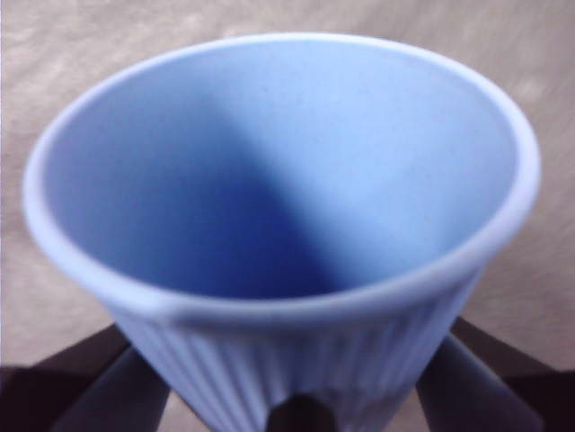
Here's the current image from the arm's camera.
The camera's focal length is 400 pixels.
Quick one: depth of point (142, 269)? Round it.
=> 10 cm.
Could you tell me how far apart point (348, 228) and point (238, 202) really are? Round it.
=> 3 cm.
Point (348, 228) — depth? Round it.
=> 12 cm.
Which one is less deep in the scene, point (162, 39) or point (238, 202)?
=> Point (238, 202).
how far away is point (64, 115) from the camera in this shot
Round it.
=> 8 cm.
